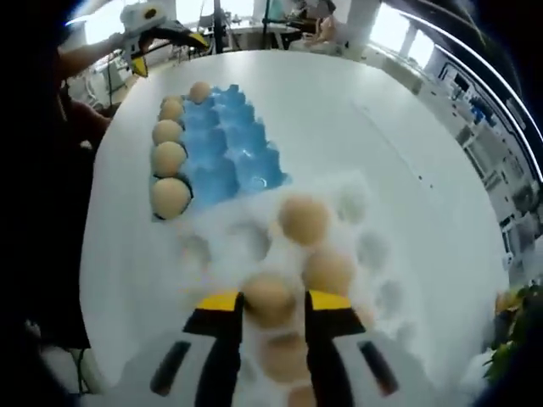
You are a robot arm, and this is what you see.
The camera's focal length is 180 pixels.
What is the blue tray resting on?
A white table
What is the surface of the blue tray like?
It is moulded with rows of rounded cups and raised bumps.
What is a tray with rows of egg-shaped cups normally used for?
It is used for holding eggs and keeping them from rolling or breaking.
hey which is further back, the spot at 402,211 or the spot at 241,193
The spot at 402,211 lies farther out.
